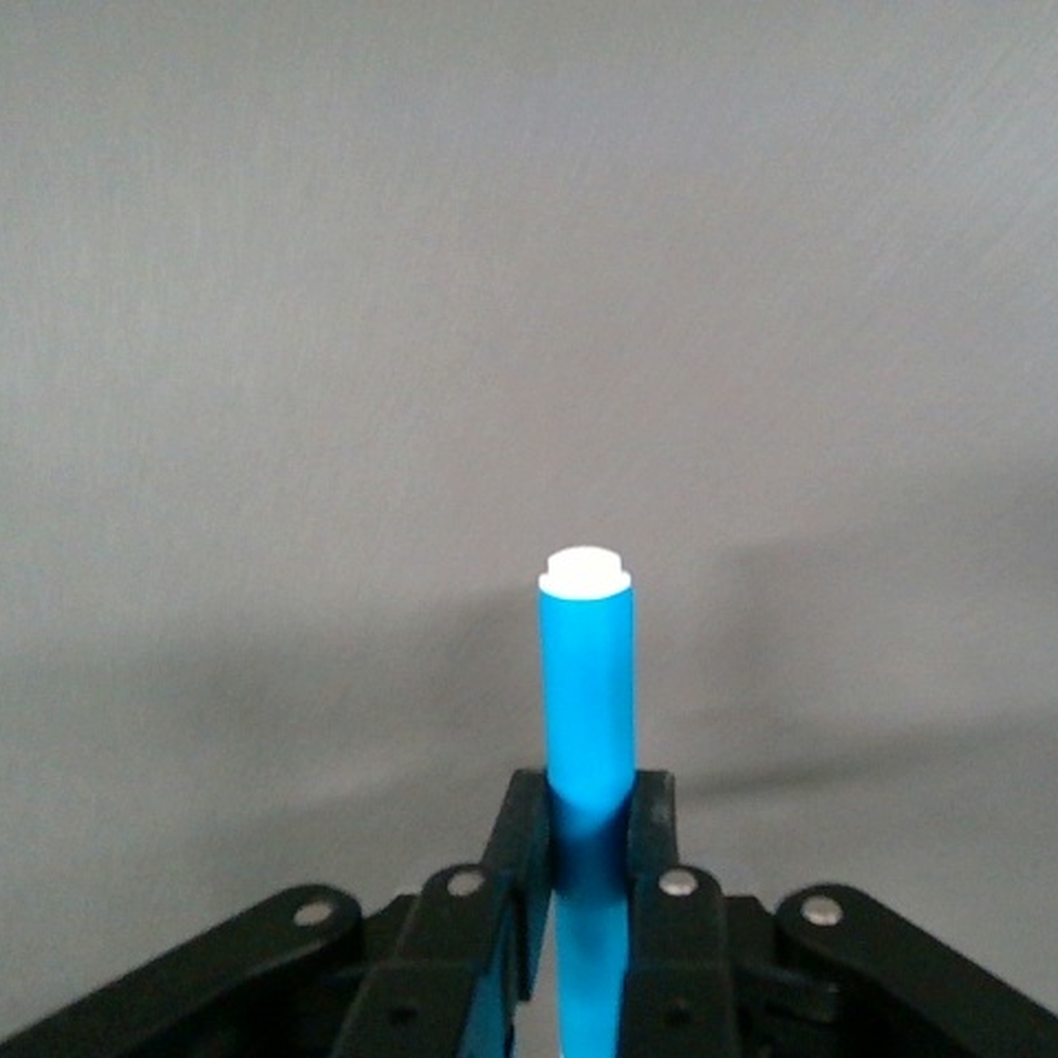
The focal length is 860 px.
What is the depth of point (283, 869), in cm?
21.8
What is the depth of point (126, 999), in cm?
9.5
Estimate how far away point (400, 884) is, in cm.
21.8
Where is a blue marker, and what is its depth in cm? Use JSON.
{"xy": [587, 589], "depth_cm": 13.3}
